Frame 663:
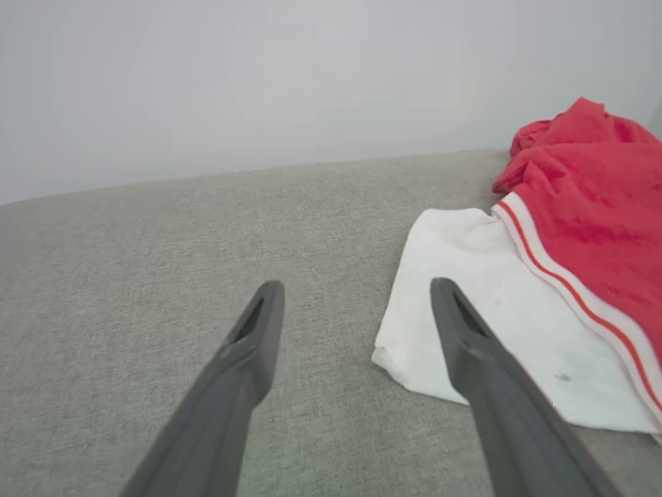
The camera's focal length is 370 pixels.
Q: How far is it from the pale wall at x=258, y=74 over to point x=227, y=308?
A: The direct distance between the pale wall at x=258, y=74 and point x=227, y=308 works out to 12.9 inches.
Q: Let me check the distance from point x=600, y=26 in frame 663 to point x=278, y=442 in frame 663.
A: The direct distance between point x=600, y=26 in frame 663 and point x=278, y=442 in frame 663 works out to 25.6 inches.
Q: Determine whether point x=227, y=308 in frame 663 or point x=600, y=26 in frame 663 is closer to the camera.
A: Measured from the camera, the closer of point x=227, y=308 in frame 663 and point x=600, y=26 in frame 663 is point x=227, y=308 in frame 663.
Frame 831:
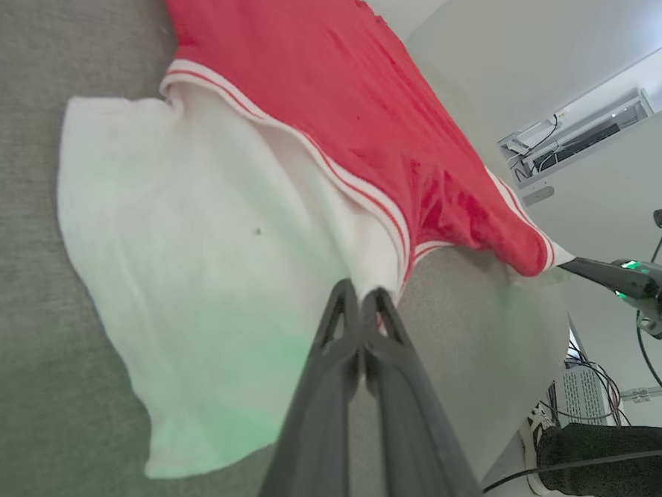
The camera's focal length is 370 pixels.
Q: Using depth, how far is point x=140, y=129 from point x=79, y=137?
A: Point x=140, y=129 and point x=79, y=137 are 0.8 inches apart.
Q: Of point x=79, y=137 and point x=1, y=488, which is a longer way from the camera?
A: In this photo, of point x=79, y=137 and point x=1, y=488, the more distant one is point x=79, y=137.
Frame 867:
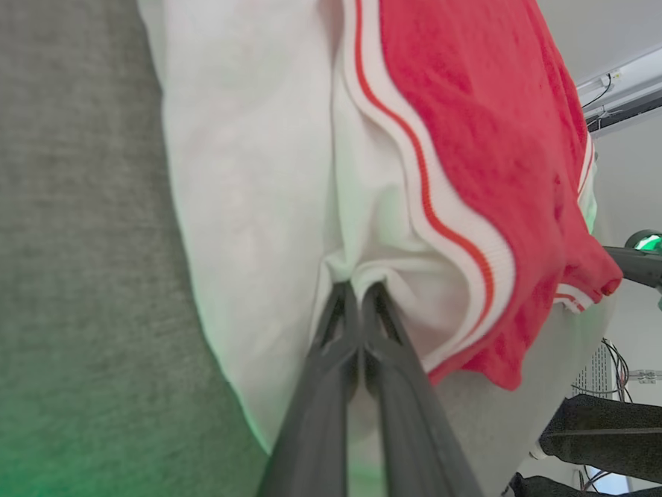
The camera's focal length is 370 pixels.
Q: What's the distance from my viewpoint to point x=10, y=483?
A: Point x=10, y=483 is at a depth of 2.3 inches.
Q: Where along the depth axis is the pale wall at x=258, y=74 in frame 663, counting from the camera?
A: The distance from the camera to the pale wall at x=258, y=74 in frame 663 is 17.2 inches.
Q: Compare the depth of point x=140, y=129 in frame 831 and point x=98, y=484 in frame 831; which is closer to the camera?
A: From the camera's viewpoint, the closer of point x=140, y=129 in frame 831 and point x=98, y=484 in frame 831 is point x=98, y=484 in frame 831.
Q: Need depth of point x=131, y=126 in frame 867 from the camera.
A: Point x=131, y=126 in frame 867 has a depth from the camera of 2.7 inches.
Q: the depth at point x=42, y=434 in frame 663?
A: The camera is separated from point x=42, y=434 in frame 663 by 6.7 inches.
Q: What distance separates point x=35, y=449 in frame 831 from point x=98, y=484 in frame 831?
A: The segment joining point x=35, y=449 in frame 831 and point x=98, y=484 in frame 831 has a length of 0.9 inches.
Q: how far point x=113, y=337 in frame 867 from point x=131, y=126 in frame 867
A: The Euclidean distance from point x=113, y=337 in frame 867 to point x=131, y=126 in frame 867 measures 1.5 inches.
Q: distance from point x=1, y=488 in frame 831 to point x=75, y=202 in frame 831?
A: A straight line from point x=1, y=488 in frame 831 to point x=75, y=202 in frame 831 would be 3.5 inches long.
